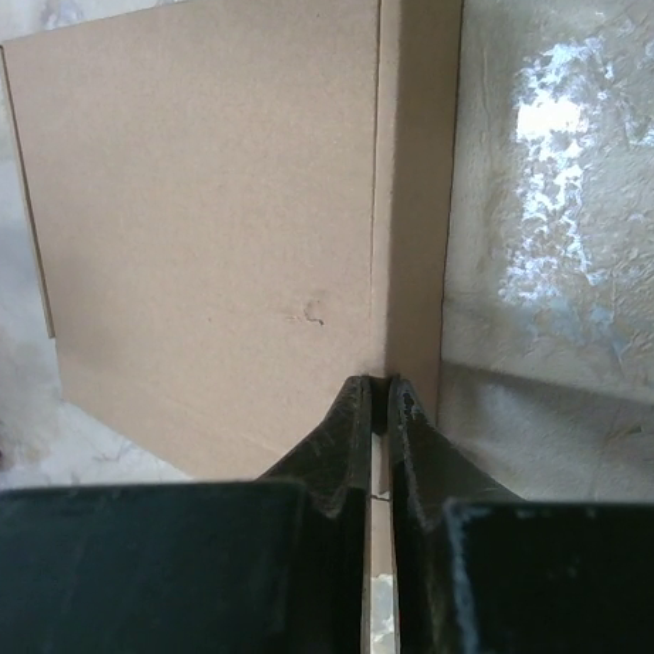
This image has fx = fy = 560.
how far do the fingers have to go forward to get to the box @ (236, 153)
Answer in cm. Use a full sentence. The fingertips would draw level with the box after a forward move of 5.5 cm.
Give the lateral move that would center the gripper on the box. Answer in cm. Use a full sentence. Lining my fingers up with the box takes a sideways move of 4.1 cm to the left.
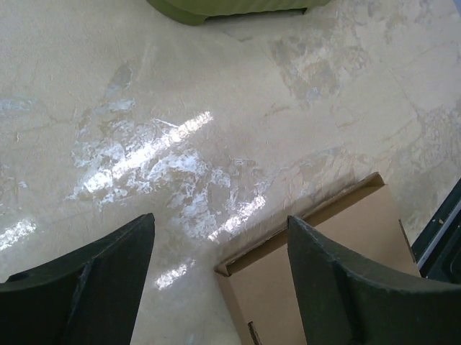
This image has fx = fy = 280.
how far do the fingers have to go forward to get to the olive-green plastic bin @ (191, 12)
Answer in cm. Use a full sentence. The fingertips would draw level with the olive-green plastic bin after a forward move of 17.7 cm.
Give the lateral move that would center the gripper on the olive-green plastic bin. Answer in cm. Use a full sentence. Lining my fingers up with the olive-green plastic bin takes a sideways move of 2.7 cm to the left.
